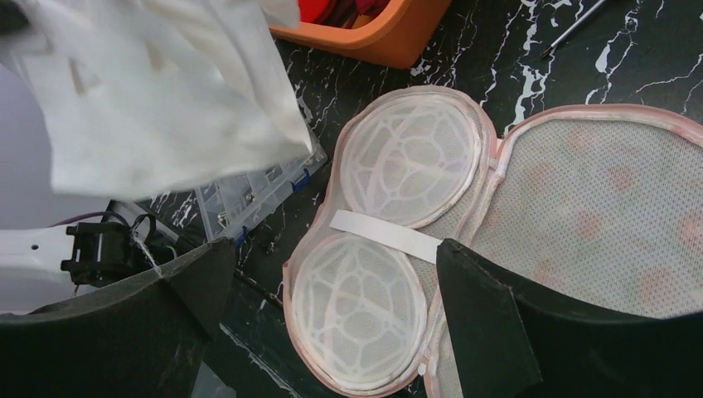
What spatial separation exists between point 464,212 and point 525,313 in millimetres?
258

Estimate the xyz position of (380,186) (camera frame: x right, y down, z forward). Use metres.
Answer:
(0.031, -0.018, 0.389)

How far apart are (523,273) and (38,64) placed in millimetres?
355

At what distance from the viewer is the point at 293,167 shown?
0.440 metres

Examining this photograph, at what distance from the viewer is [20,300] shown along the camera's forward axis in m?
0.692

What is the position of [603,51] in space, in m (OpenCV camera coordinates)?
(0.222, -0.133, 0.314)

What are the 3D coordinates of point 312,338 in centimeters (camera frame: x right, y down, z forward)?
(-4.1, 14.4, 37.9)

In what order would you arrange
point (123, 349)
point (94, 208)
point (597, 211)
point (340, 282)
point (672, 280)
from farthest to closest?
point (94, 208), point (340, 282), point (597, 211), point (672, 280), point (123, 349)

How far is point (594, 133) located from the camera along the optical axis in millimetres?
301

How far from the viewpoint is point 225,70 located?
18.5 centimetres

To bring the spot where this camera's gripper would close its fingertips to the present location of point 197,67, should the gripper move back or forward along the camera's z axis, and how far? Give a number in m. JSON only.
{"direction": "forward", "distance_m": 0.033}

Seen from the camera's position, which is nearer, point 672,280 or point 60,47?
point 60,47

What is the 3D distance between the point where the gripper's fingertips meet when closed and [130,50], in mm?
143

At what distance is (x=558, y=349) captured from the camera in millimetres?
63

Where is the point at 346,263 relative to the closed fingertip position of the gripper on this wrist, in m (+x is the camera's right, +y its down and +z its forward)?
(0.002, 0.045, 0.221)

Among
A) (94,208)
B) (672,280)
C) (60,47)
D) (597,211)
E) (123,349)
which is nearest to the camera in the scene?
(123,349)

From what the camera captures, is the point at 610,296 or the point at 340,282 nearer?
the point at 610,296

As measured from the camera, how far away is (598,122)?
301mm

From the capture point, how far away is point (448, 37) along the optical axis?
1.336 ft

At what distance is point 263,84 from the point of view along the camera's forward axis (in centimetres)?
19.6

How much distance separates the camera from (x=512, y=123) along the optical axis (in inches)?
13.45

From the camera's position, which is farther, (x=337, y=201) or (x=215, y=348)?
(x=215, y=348)

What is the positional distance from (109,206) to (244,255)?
0.433 metres

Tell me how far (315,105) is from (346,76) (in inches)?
2.30

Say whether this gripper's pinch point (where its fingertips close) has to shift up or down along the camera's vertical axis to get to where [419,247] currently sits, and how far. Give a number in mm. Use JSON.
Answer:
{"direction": "down", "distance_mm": 23}

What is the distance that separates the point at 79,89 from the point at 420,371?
1.049 ft
